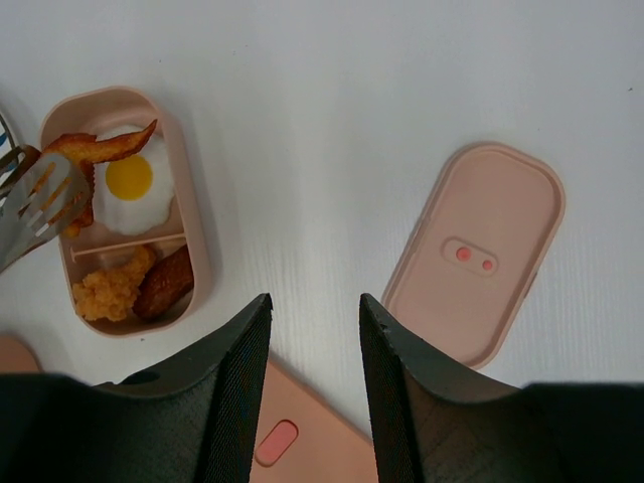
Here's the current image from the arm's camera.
In this picture, how far from the camera is the surface at <558, 365>?
Options: 0.322 metres | 0.601 metres | 1.121 metres
0.322 metres
Tell me how far into the scene the surface at <568, 378> sits, measured from the camera.
Options: 0.187 metres | 0.322 metres
0.322 metres
Distance of the surface at <568, 378> relative to the surface at <593, 353>?
Options: 0.029 metres | 0.017 metres
0.029 metres
